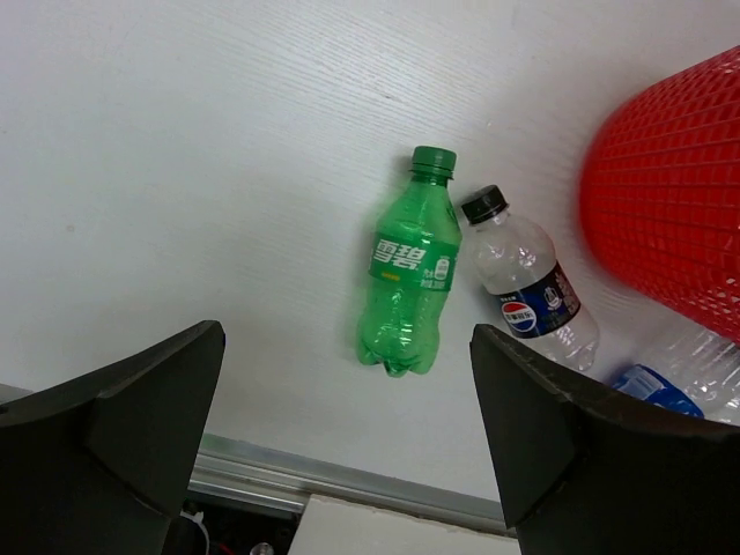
Prompt: To keep the green label at (422, 263) from colliding with the dark label at (538, 309), which sideways direction in the image should it not be moved, right or left?
Response: right

Prompt: If this photo were rotated 90 degrees counterclockwise, would the green label at (422, 263) be below or above the dark label at (538, 309)?
Response: below

